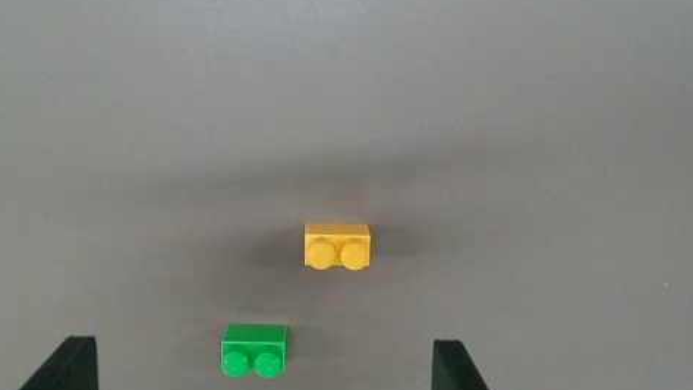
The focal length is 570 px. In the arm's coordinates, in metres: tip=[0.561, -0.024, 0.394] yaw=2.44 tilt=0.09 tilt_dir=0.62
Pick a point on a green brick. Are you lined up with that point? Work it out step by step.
Green brick: at (254, 351)
Where the gripper would land: (302, 127)
Offset right in the image ≈ -0.052 m
Offset up in the image ≈ -0.219 m
Image right, in the arm's axes = (cos(yaw), sin(yaw)) = (cos(2.44), sin(2.44)) = (-0.764, 0.645)
Image up, in the arm's axes = (-sin(yaw), cos(yaw)) = (-0.645, -0.764)
Move = offset right × image right + offset up × image up = -0.052 × (-0.764, 0.645) + (-0.219) × (-0.645, -0.764) = (0.181, 0.134) m
Target = tip + move = (0.561, -0.024) + (0.181, 0.134) = (0.742, 0.110) m
Length of the move = √(0.181² + 0.134²) = 0.225 m
Lined up (within 0.02 m)? 0.225 ≥ 0.02, so no
